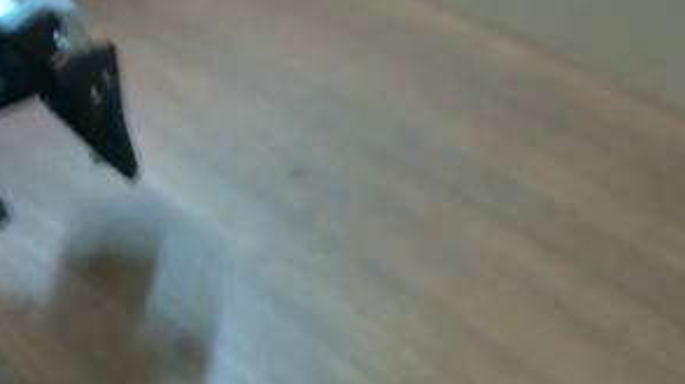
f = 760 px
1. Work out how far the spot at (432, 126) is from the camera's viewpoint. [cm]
About 64.7 centimetres.
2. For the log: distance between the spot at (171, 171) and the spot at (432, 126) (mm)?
About 216 millimetres.
